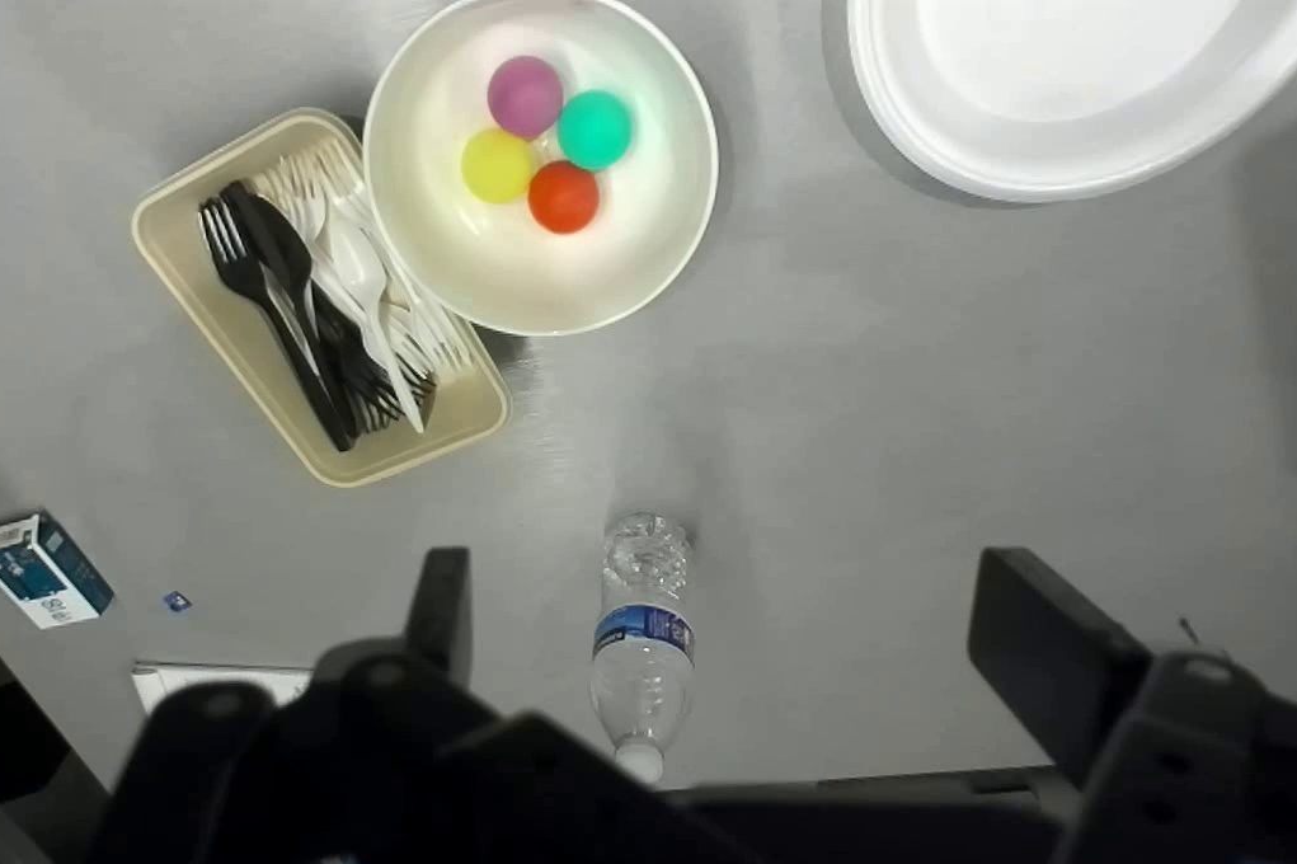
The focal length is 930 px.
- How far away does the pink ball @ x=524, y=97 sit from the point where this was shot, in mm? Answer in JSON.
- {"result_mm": 471}
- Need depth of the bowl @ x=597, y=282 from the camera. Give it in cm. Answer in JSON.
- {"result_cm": 52.0}
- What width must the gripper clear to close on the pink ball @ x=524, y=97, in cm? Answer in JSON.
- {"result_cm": 3.9}
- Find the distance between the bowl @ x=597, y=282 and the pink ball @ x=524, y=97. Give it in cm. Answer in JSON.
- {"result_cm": 10.6}
